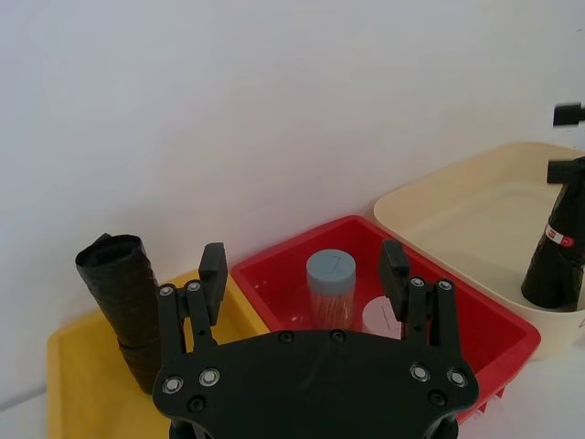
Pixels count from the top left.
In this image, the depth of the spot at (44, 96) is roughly 25.9 centimeters.
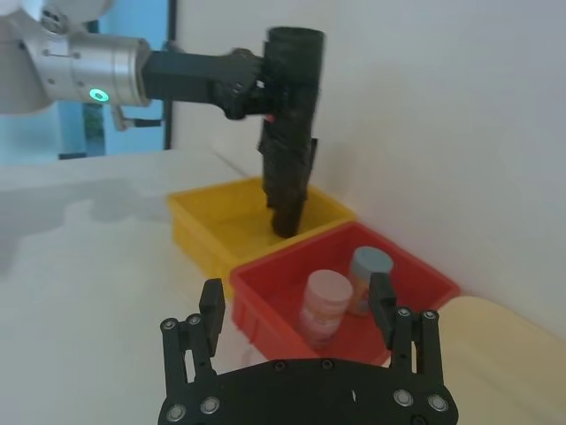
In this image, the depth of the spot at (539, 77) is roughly 34.0 centimeters.
